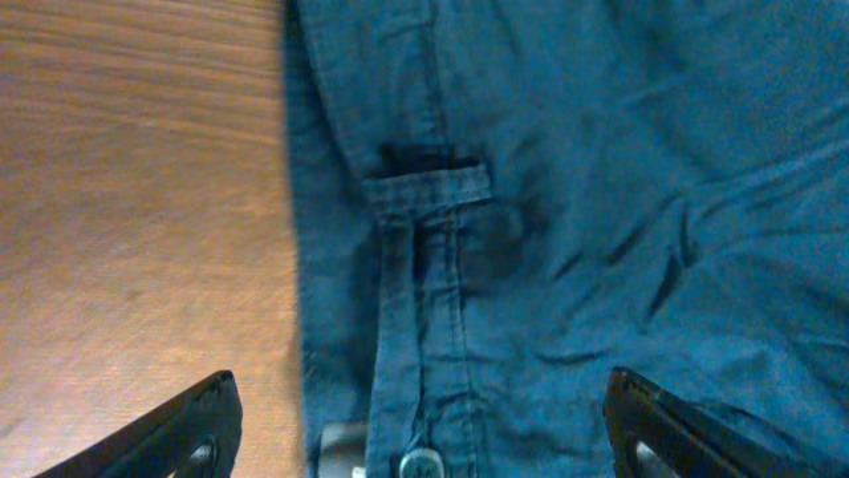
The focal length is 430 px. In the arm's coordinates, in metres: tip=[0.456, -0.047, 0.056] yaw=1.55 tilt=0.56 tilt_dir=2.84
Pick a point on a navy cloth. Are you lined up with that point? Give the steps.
Navy cloth: at (571, 158)
Going straight down, the gripper lands at: (395, 348)
Offset right in the image: about 0.069 m
Offset up in the image: about 0.071 m
Image right, in the arm's axes = (cos(yaw), sin(yaw)) = (cos(1.55), sin(1.55)) = (0.021, 1.000)
Image up, in the arm's axes = (-sin(yaw), cos(yaw)) = (-1.000, 0.021)
Move = offset right * image right + offset up * image up = 0.069 * (0.021, 1.000) + 0.071 * (-1.000, 0.021) = (-0.070, 0.070) m
Goal = tip + move = (0.456, -0.047) + (-0.070, 0.070) = (0.386, 0.023) m
Distance to move = sqrt((-0.070)^2 + 0.070^2) = 0.099 m
Lined up (within 0.02 m)? 0.099 >= 0.02, so no
